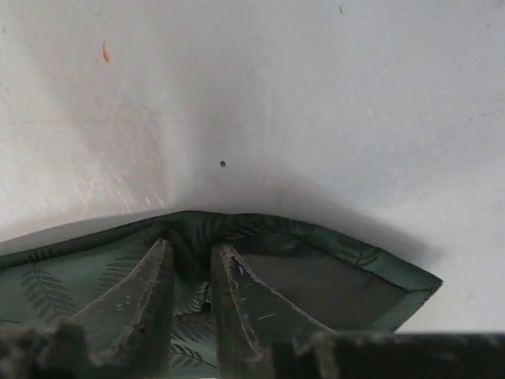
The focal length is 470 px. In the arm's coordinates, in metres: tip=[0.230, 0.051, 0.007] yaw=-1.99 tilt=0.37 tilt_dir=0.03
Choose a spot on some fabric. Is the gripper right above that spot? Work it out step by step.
Fabric: pixel (347, 285)
Where the gripper would land: (192, 241)
Error right in the picture ~ 0.050 m
Error up in the picture ~ -0.009 m
Picture right, in the arm's axes = (cos(yaw), sin(yaw)) = (cos(-1.99), sin(-1.99)) = (-0.407, -0.913)
Picture up, in the arm's axes = (-sin(yaw), cos(yaw)) = (0.913, -0.407)
Move = error right * picture right + error up * picture up = 0.050 * (-0.407, -0.913) + (-0.009) * (0.913, -0.407) = (-0.029, -0.042) m
Goal = tip + move = (0.230, 0.051) + (-0.029, -0.042) = (0.201, 0.009) m
Distance to move = sqrt((-0.029)**2 + (-0.042)**2) = 0.051 m
Lined up (within 0.02 m)? 0.051 >= 0.02, so no
